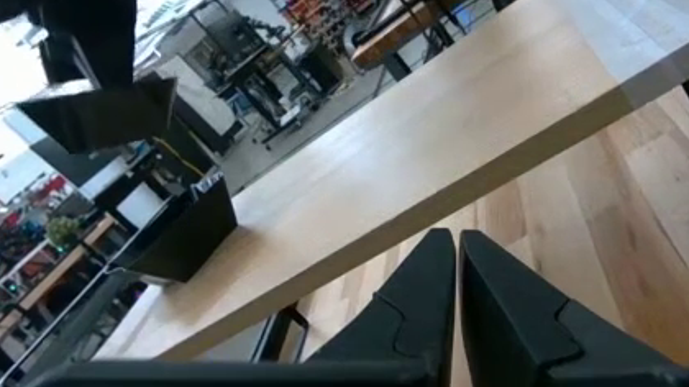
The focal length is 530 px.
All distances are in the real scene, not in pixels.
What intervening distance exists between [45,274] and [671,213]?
121.11 inches

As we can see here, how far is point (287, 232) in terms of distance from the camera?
1.021 feet

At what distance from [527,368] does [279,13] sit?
355.6cm

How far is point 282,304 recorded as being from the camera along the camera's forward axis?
26.5cm

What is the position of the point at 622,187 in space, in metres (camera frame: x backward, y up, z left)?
(-0.372, 0.004, -0.206)

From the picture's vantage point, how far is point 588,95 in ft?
0.620

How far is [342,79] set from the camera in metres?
3.338

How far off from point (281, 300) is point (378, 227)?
0.065 m

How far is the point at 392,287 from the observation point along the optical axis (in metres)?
0.078

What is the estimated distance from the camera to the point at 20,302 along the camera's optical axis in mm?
2760

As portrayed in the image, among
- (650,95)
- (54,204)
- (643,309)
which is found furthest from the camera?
(54,204)

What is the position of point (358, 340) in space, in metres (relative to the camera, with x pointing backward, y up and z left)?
(-0.063, -0.017, -0.002)

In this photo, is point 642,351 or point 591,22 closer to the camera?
point 642,351

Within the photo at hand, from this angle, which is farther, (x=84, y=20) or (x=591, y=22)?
(x=84, y=20)

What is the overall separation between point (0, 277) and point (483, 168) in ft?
10.838

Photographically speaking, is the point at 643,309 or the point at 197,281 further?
the point at 197,281

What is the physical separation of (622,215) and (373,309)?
1.113 ft

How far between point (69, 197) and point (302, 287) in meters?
3.309

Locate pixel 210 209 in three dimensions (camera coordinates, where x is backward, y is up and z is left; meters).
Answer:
(-0.359, -0.010, 0.085)

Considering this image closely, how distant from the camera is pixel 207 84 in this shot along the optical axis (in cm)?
338.4

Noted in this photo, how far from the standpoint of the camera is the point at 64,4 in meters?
0.376

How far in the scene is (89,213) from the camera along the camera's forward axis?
3.216m

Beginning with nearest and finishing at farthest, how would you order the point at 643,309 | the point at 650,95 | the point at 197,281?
the point at 650,95 → the point at 643,309 → the point at 197,281
